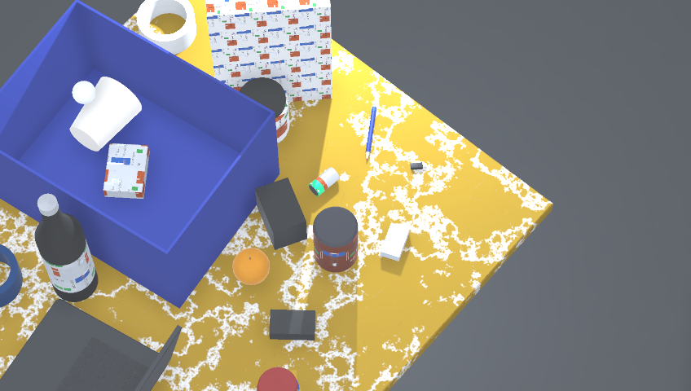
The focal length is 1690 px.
**Question:** 120 centimetres — is the box @ (126, 171) closer than that to the camera?
**Answer:** No.

**Question:** Could you estimate how far the bottle @ (64, 252) is from the camera? Report lengths in cm. Digits only.
**Answer:** 265

**Question:** How far does the pen @ (371, 131) lie from the point of view of this shot? Report lengths in cm. Digits only.
**Answer:** 295

**Question:** Tell me the distance from the viewpoint to point (420, 217). Report lengths in cm. Digits only.
**Answer:** 288

